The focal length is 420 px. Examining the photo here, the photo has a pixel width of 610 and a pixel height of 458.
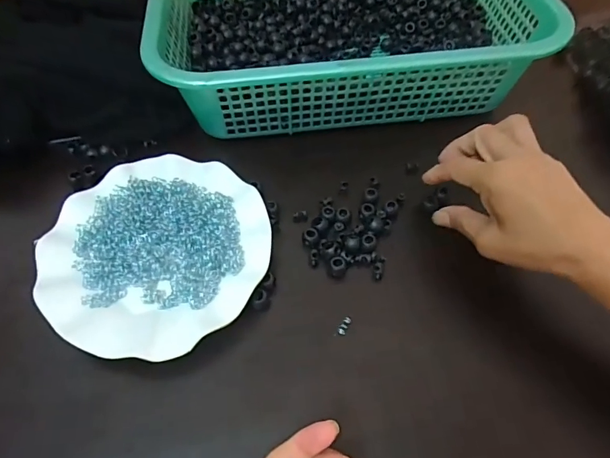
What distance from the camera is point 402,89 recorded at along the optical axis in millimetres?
402

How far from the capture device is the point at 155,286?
0.344m

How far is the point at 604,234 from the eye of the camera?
0.271 metres

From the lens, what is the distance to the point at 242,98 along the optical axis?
38.6 centimetres

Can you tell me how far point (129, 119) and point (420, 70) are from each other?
28.9cm

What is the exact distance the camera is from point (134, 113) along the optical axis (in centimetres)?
43.1

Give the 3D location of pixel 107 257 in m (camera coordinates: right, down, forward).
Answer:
(-0.163, 0.023, 0.351)

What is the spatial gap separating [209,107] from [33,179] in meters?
0.189

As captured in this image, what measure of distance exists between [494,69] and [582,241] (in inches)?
7.52

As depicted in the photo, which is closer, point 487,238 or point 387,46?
point 487,238

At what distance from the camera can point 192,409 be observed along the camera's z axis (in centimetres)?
33.9

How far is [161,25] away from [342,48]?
0.695ft

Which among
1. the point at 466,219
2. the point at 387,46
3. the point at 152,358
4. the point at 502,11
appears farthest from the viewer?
the point at 387,46

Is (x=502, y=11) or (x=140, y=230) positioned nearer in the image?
(x=140, y=230)

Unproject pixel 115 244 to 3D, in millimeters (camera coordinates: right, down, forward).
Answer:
(-159, 13, 355)

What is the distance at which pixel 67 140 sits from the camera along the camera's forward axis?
423mm

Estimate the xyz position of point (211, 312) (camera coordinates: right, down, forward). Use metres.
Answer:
(-0.071, 0.063, 0.320)

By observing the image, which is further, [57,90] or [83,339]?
[57,90]

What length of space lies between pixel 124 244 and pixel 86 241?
3.2 centimetres

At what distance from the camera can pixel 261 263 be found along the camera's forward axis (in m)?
0.344

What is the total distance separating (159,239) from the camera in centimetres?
35.9

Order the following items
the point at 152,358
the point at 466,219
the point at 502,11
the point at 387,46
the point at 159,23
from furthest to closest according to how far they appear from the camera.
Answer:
1. the point at 387,46
2. the point at 502,11
3. the point at 159,23
4. the point at 466,219
5. the point at 152,358

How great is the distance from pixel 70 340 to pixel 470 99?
413 mm
